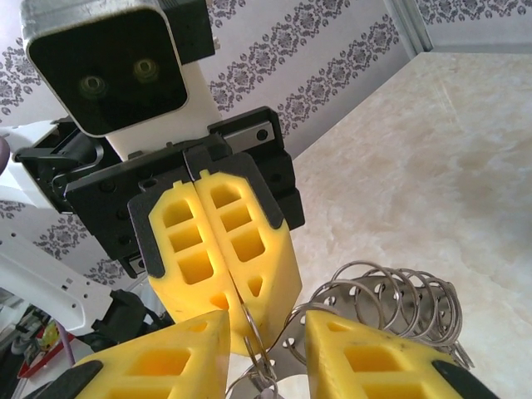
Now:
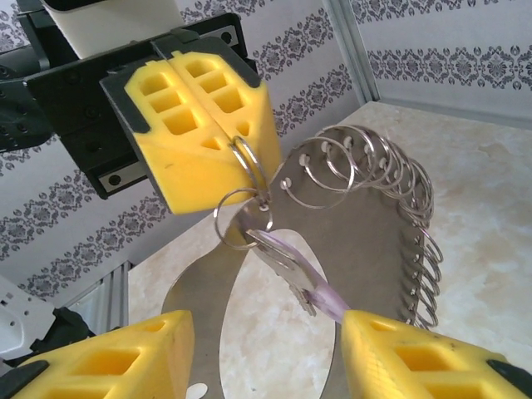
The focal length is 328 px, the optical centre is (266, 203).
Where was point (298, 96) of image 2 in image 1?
[337, 57]
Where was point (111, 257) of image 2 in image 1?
hidden
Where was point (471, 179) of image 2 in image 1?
out of view
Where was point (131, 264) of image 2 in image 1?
hidden
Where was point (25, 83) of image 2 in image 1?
moved
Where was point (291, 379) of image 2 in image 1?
hidden
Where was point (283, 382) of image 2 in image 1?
hidden
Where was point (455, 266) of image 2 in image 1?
[528, 230]
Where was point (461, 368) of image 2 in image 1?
on the gripper
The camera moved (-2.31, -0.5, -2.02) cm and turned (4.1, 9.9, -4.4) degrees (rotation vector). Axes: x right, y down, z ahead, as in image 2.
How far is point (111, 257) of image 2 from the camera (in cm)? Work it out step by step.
In image 1: hidden, so can't triangulate
Depth: about 76.6 cm
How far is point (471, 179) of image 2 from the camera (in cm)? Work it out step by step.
In image 1: out of view, so can't triangulate
Depth: about 46.4 cm
